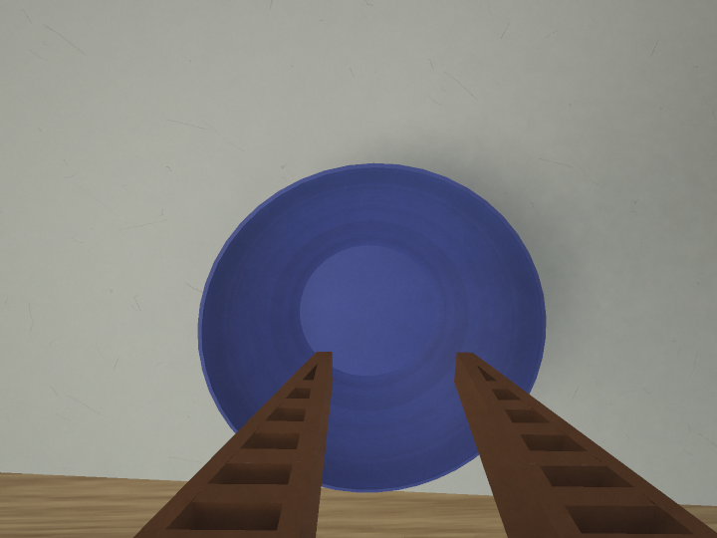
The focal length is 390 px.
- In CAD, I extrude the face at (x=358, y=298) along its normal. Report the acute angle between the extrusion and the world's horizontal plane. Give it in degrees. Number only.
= 90
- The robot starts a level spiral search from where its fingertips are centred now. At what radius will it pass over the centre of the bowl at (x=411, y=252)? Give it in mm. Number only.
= 6
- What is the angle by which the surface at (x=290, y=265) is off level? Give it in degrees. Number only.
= 43
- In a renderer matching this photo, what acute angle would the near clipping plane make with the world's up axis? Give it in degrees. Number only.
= 78
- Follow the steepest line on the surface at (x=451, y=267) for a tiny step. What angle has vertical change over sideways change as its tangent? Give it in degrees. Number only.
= 43
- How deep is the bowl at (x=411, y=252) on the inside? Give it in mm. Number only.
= 36
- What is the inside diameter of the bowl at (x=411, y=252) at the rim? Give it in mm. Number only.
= 128
